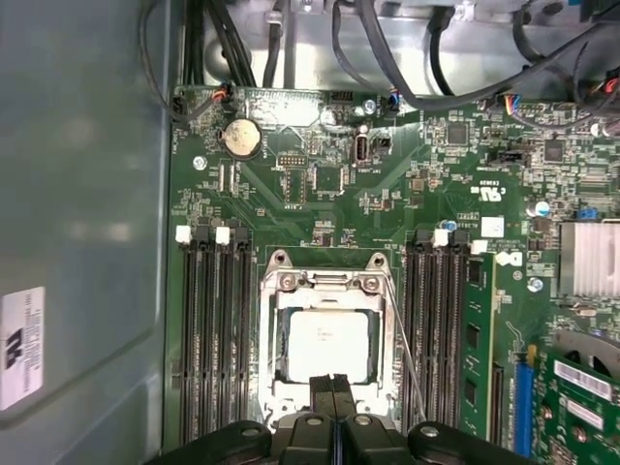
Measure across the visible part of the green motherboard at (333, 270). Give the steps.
True size ≈ 22.5 cm
Edges: (168, 268), (559, 275)
Apparent size = sqrt((559 - 168)^2 + (275 - 268)^2) = 391 px
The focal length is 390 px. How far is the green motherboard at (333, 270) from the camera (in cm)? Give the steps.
Distance = focal length * true size / apparent size = 390 * 22.5 / 391 = 22.4 cm
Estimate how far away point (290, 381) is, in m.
0.21
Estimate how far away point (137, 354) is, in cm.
18.2
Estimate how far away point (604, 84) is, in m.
0.22
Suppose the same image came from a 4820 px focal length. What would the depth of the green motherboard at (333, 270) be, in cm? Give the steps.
Distance = focal length * true size / apparent size = 4820 * 22.5 / 391 = 277.4 cm
